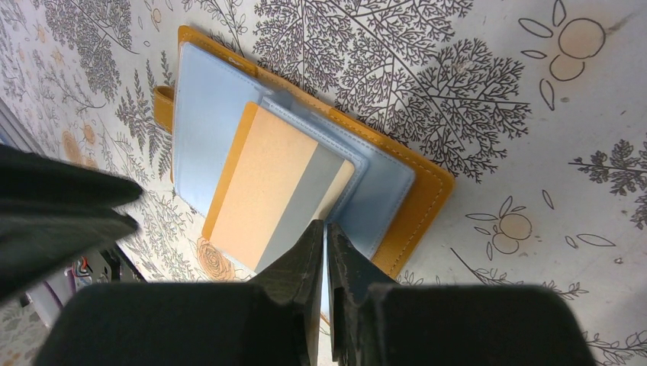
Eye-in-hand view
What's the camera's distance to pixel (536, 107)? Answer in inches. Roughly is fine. 4
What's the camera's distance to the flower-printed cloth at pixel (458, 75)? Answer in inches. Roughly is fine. 4
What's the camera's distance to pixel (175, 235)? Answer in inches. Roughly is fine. 10
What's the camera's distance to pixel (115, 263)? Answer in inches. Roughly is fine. 13
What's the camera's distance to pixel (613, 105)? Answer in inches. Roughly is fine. 4
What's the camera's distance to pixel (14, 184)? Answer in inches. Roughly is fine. 5
